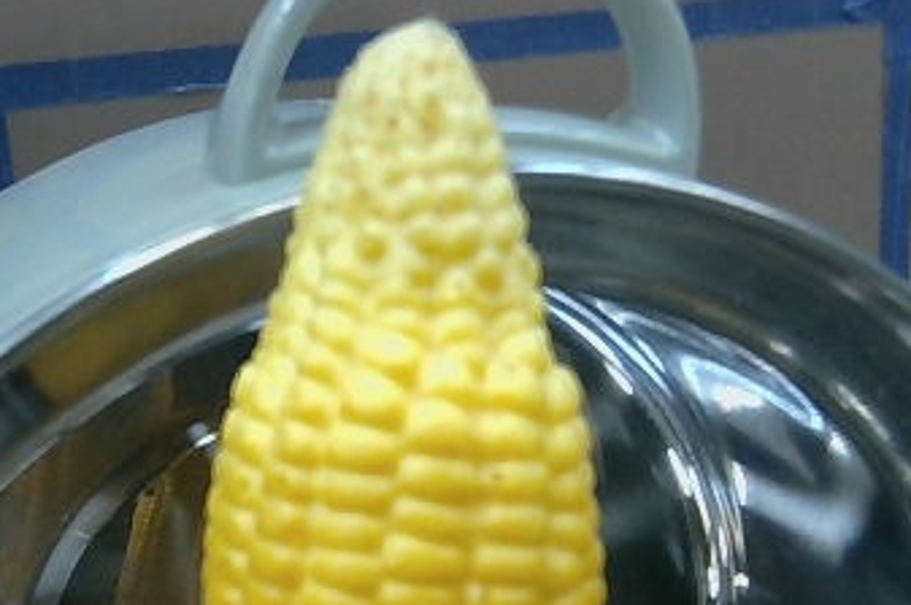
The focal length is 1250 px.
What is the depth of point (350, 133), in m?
0.124
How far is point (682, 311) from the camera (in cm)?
19.8
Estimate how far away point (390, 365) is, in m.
0.121
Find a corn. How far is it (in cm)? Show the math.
Position in the image: (401, 555)
Edge pixels: (206, 521), (596, 521)
Apparent size = 596 - 206 = 390 px
Actual size: about 4.0 cm
Depth = focal length * actual size / apparent size = 1250 * 4.0 / 390 = 12.8 cm
